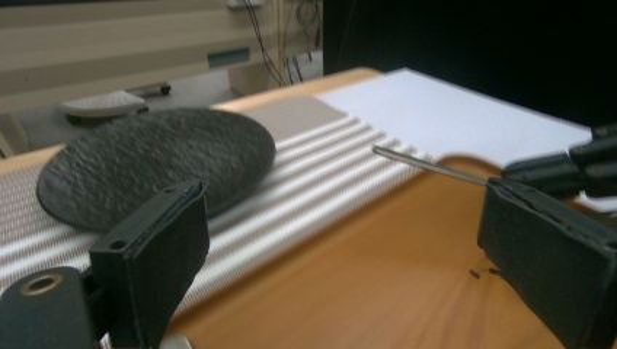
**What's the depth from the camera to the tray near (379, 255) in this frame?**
9.3in

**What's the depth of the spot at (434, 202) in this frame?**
11.3in

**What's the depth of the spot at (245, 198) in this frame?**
11.3in

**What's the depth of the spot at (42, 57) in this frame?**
41.4in

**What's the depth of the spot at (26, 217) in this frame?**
10.3in

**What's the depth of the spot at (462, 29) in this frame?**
41.5in

